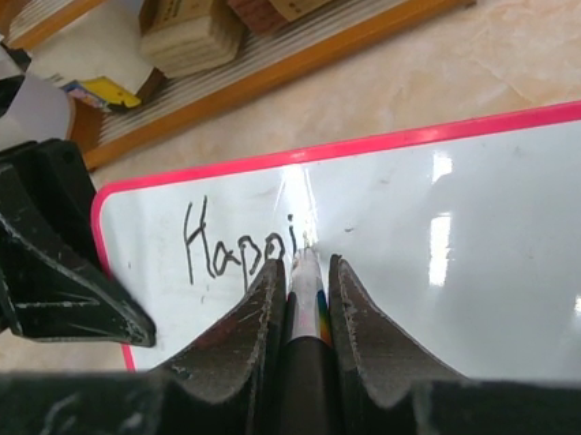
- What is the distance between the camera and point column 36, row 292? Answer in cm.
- 31 cm
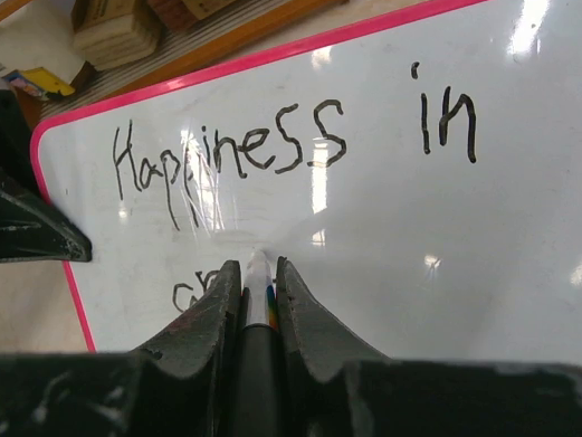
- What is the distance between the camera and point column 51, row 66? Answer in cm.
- 54 cm
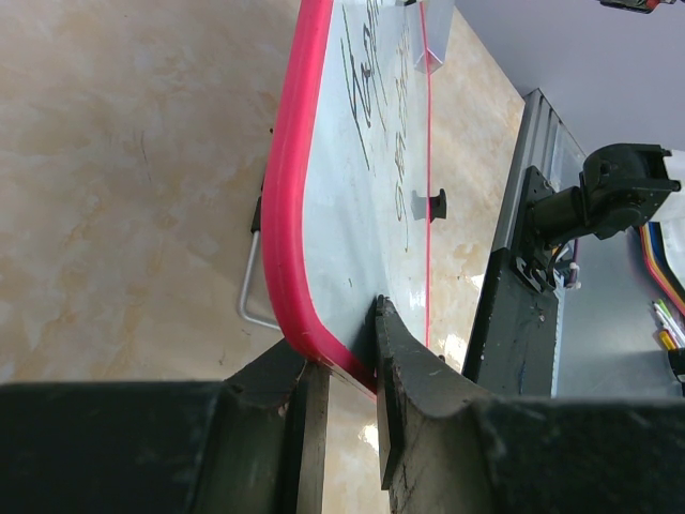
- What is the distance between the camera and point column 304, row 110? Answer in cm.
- 8 cm
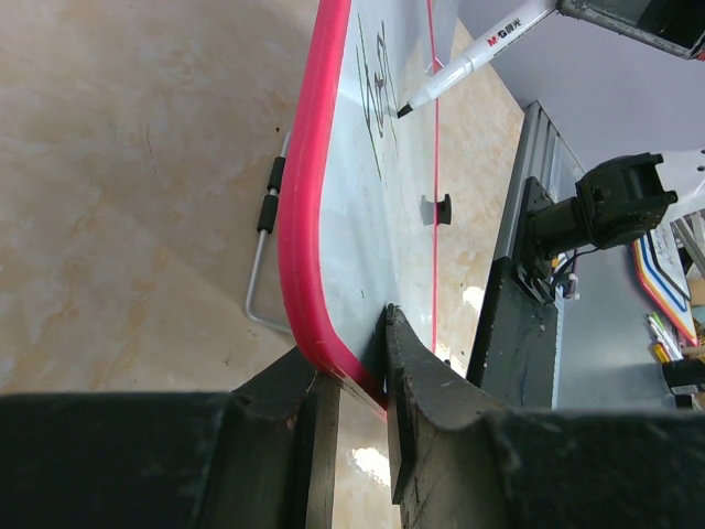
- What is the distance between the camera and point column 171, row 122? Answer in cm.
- 26 cm
